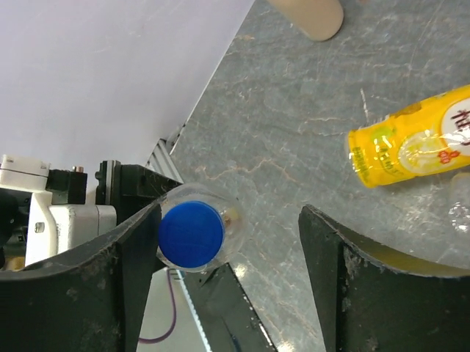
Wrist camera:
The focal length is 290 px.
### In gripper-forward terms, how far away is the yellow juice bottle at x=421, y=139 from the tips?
Only counting the approach direction, the yellow juice bottle at x=421, y=139 is forward of the fingertip plane by 103 mm.

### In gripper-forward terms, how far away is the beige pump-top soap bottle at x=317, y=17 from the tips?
Only counting the approach direction, the beige pump-top soap bottle at x=317, y=17 is forward of the fingertip plane by 333 mm.

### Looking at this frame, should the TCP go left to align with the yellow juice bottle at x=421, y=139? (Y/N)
N.

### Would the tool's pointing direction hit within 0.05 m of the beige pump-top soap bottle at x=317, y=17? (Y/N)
N.

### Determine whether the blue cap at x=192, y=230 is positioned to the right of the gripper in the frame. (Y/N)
N.

